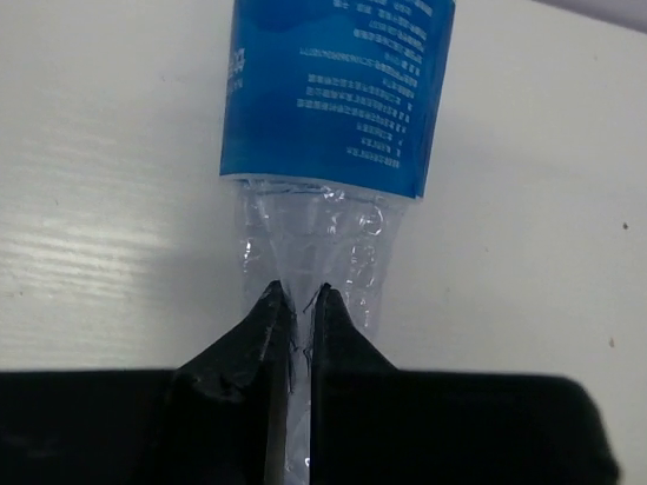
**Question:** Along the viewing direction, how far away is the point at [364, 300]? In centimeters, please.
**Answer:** Roughly 17.5 centimetres.

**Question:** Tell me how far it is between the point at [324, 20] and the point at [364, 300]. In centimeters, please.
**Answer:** Roughly 10.0 centimetres.

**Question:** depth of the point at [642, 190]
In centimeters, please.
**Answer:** Roughly 21.5 centimetres.

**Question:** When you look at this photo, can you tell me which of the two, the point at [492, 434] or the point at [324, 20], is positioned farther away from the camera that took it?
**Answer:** The point at [324, 20].

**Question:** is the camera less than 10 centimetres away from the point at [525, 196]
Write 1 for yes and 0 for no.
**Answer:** 0

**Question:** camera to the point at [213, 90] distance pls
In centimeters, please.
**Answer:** Roughly 16.5 centimetres.

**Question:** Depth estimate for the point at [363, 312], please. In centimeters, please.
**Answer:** Roughly 17.7 centimetres.

